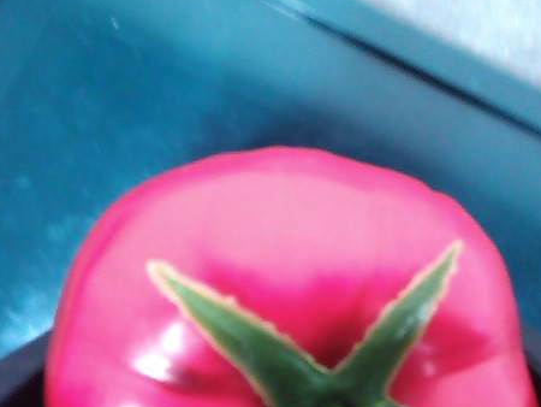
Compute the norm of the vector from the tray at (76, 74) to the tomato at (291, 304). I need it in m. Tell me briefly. About 0.097 meters.
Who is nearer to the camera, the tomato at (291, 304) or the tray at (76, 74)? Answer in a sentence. The tomato is nearer the lens.
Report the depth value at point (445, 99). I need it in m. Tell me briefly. 0.139 meters, roughly.
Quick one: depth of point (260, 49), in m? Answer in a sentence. The camera is 0.140 meters from point (260, 49).
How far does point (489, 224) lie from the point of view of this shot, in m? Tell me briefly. Depth: 0.138 meters.
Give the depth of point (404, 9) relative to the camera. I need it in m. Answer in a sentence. I'd say 0.142 meters.
